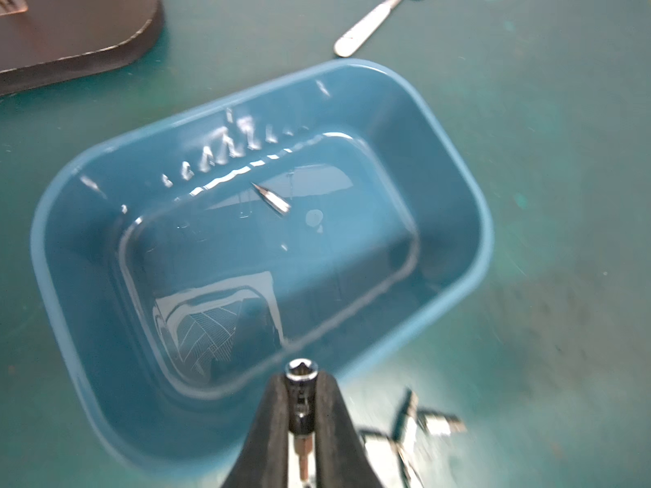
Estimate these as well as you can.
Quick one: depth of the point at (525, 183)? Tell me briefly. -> It's 0.284m away.
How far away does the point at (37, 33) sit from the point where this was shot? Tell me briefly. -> It's about 0.178m away.
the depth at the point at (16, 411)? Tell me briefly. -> Estimated at 0.150m.
